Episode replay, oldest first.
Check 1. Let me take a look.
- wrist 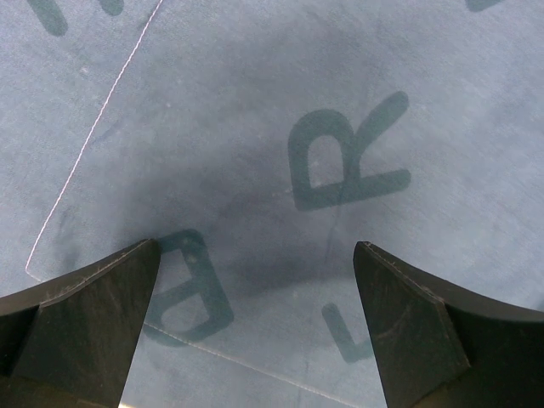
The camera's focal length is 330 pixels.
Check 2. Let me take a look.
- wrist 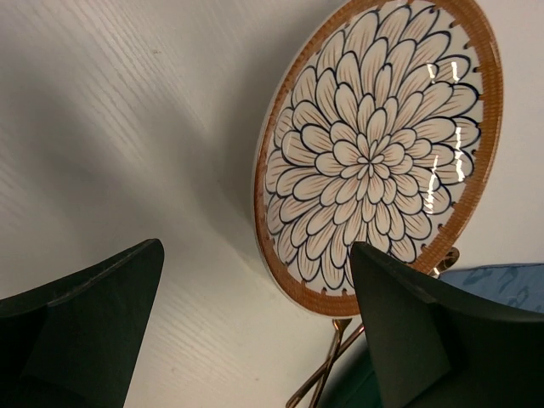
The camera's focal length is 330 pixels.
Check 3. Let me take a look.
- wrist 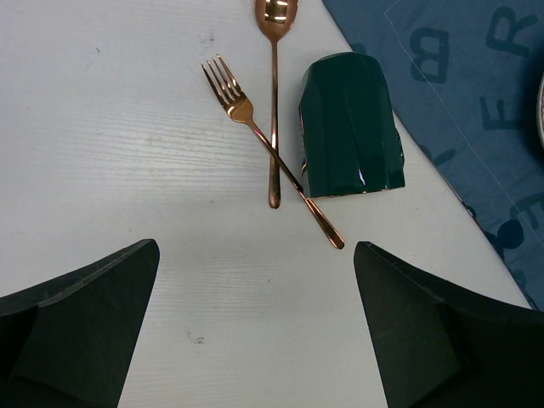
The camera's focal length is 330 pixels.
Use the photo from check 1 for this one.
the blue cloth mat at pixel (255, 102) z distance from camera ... 5.5 inches.
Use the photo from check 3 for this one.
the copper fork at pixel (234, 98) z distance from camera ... 11.7 inches.
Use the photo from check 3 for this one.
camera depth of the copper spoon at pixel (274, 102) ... 12.0 inches.
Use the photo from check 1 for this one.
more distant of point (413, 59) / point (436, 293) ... Point (413, 59).
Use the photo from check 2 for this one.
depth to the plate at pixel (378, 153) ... 9.1 inches.
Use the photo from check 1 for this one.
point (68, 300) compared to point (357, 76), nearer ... Point (68, 300).
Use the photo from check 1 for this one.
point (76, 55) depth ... 5.0 inches.
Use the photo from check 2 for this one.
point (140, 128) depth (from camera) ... 5.9 inches.
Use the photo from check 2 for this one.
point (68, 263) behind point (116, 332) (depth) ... 2.0 inches.
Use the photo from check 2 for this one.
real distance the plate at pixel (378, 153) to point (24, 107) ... 7.9 inches.
